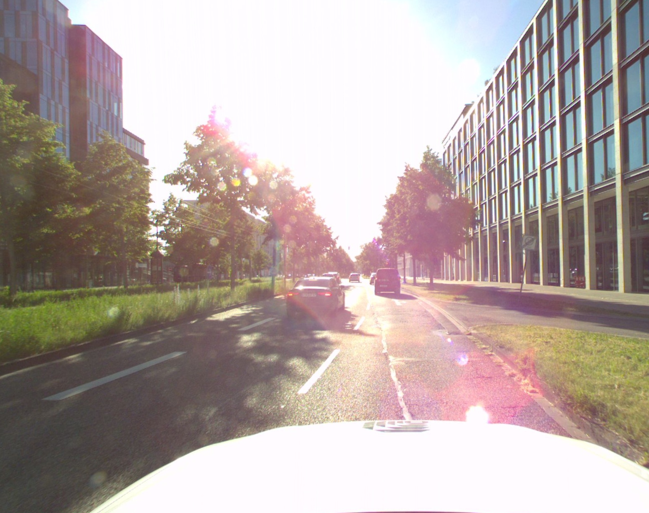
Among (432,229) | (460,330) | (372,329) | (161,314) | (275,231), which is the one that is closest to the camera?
(460,330)

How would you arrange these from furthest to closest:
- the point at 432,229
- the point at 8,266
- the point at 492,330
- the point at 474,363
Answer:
the point at 8,266 → the point at 432,229 → the point at 492,330 → the point at 474,363

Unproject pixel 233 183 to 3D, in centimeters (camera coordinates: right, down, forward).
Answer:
(-425, -351, 2090)

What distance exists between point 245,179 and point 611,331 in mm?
17246

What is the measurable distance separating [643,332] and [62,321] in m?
13.2

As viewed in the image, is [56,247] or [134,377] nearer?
[134,377]

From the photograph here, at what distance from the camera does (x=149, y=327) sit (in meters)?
11.3

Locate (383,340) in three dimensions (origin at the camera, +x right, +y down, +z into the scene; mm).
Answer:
(1402, 1904, 9024)

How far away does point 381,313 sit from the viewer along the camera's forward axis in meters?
15.0

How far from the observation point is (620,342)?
6784 millimetres

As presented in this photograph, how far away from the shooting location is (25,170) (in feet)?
79.8

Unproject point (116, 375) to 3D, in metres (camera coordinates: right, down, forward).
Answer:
(-3.05, 1.78, 6.63)

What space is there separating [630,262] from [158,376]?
26.4 meters

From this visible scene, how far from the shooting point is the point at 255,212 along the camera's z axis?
21742 millimetres

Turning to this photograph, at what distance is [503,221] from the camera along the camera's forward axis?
43.7 meters

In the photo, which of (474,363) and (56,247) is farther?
(56,247)

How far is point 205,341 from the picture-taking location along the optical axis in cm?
970

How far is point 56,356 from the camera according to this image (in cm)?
804

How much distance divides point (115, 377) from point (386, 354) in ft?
14.3

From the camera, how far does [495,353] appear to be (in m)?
7.10

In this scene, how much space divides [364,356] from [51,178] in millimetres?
23476

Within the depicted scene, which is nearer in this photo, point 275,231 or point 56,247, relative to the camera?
point 275,231

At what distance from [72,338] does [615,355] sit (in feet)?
33.1
